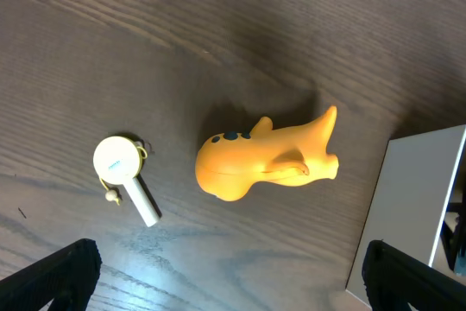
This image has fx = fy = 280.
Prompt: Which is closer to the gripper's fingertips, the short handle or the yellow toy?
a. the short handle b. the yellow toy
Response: b

